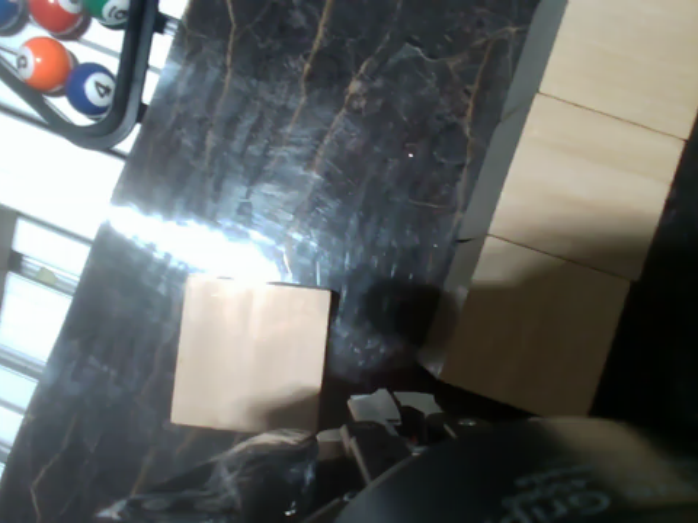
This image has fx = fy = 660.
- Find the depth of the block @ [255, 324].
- Approximately 10.3 in.
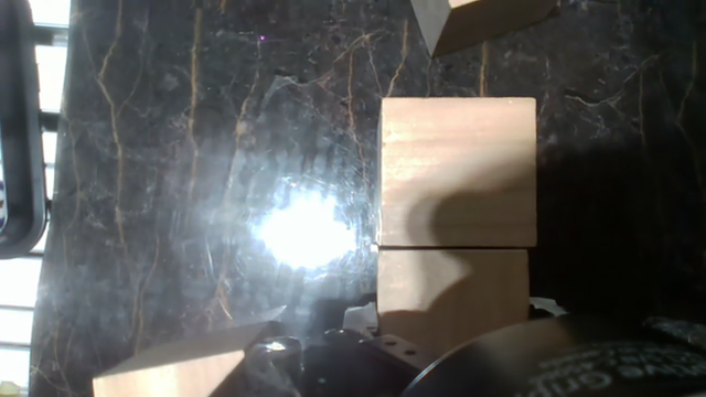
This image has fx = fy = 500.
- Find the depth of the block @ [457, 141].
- Approximately 7.7 in.
